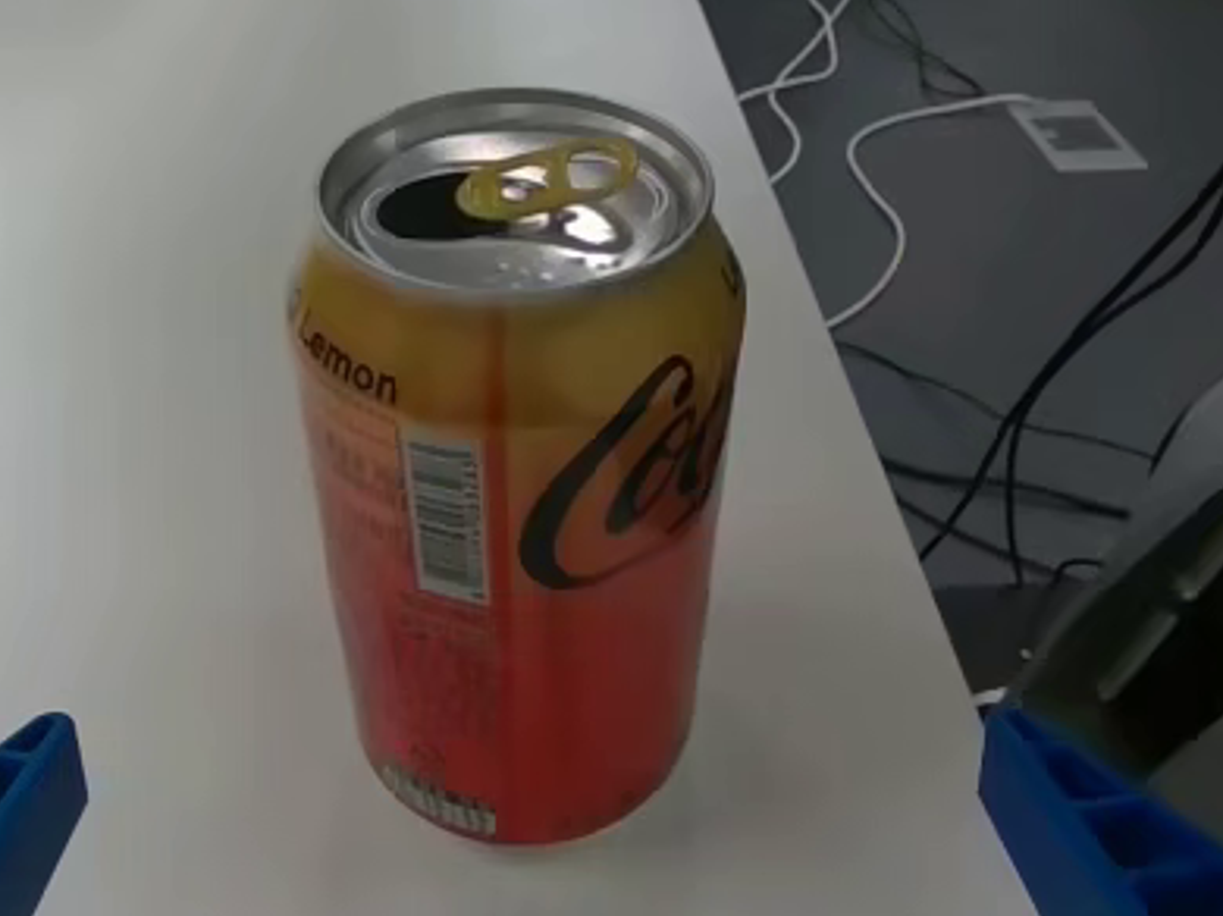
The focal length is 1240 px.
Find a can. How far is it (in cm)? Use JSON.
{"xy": [515, 378], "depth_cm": 15.3}
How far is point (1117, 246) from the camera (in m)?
1.701
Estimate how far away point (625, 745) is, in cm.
20.8
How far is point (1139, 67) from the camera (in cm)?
210.8
